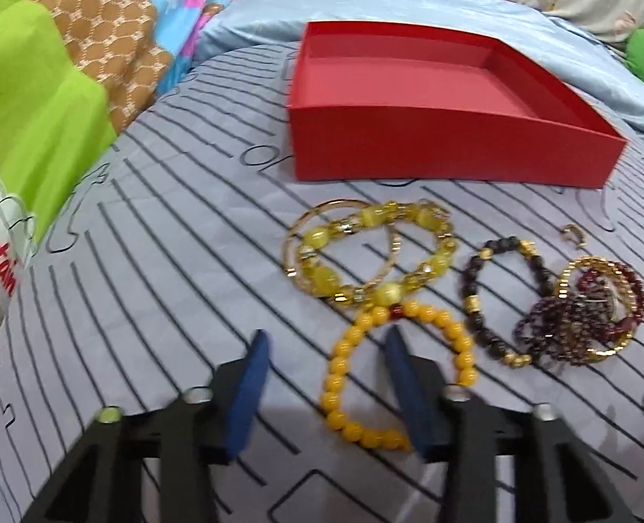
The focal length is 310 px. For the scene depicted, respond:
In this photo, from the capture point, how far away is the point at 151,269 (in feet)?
0.50

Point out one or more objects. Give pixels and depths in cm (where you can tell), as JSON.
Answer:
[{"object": "empty red box", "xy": [448, 147], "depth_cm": 15.7}, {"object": "yellow bead bracelet", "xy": [351, 381]}, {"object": "yellow stone bracelet", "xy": [321, 241]}, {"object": "dark bead bracelet", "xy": [478, 320]}]

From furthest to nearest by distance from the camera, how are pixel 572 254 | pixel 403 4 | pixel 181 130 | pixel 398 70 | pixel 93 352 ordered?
pixel 403 4 → pixel 398 70 → pixel 181 130 → pixel 572 254 → pixel 93 352

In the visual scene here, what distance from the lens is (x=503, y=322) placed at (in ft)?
0.42

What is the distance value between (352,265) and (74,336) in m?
0.16

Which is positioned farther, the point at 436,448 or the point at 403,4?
the point at 403,4

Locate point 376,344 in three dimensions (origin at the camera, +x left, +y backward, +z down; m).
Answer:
(-0.023, -0.127, 0.035)

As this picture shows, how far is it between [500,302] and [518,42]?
1.592ft

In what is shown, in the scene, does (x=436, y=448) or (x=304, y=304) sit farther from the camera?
(x=304, y=304)

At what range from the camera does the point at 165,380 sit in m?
0.12

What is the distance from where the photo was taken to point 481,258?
142 mm

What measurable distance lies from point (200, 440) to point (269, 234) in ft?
0.38

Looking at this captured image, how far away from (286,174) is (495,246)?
13.0 centimetres

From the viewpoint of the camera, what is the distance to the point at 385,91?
252 millimetres

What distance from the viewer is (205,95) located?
0.28m

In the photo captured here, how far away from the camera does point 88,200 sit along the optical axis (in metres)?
0.19

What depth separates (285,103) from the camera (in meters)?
0.25

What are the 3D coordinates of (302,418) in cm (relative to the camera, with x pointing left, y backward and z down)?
(0.8, -11.0, 6.1)
